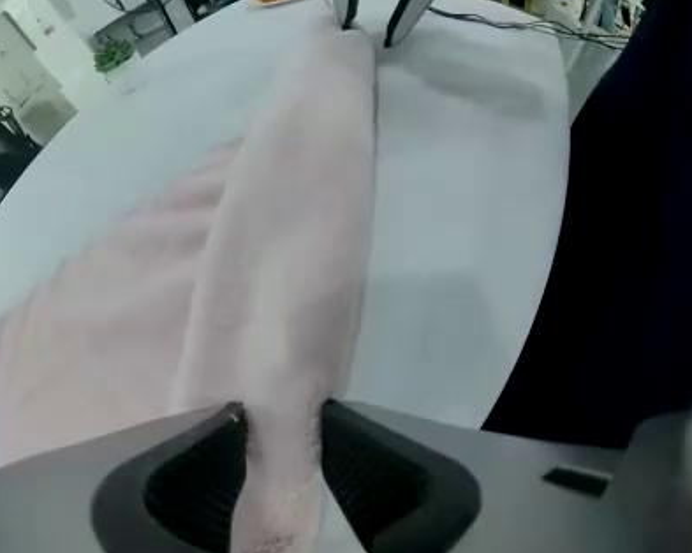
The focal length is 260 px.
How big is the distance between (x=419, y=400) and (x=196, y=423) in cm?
9.0

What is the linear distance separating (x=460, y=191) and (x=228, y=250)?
0.137 metres

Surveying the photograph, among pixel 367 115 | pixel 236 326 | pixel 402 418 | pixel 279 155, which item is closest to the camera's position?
pixel 402 418

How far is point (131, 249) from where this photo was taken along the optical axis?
0.483 feet

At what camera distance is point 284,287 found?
126 mm

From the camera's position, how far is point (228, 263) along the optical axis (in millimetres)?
129

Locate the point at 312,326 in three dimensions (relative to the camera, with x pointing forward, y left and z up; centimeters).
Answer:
(12.1, 1.5, -2.3)

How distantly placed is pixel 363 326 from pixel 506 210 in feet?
0.351

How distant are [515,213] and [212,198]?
0.619 feet

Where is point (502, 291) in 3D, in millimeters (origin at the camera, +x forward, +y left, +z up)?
(129, -78, -7)

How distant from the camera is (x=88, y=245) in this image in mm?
152

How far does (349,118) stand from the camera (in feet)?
0.557

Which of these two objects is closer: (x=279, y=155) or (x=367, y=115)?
(x=279, y=155)

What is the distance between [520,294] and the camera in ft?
0.421

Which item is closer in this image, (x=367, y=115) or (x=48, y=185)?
(x=367, y=115)

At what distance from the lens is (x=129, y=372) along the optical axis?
0.372 feet

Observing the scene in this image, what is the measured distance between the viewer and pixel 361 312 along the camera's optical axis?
0.127m
